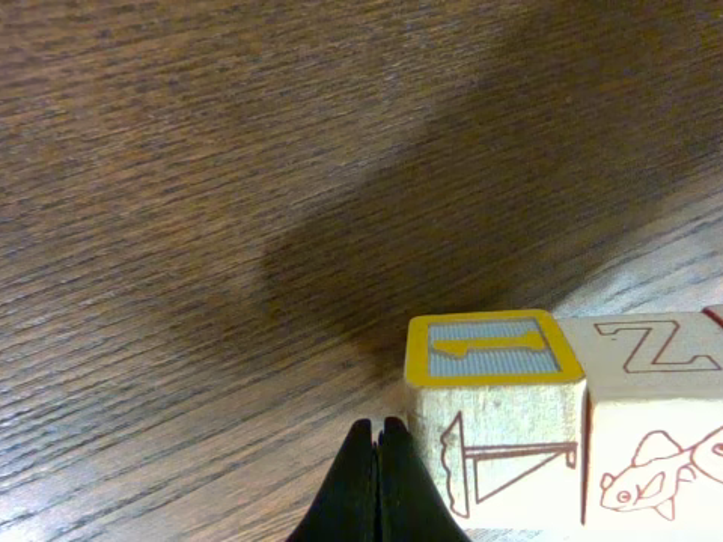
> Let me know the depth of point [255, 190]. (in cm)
9.2 cm.
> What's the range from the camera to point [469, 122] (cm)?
10.1 cm.
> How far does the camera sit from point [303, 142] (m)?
0.093 m.
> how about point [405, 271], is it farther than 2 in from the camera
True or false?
True.
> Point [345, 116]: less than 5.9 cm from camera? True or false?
False.
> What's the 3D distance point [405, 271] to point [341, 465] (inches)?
1.8 in.
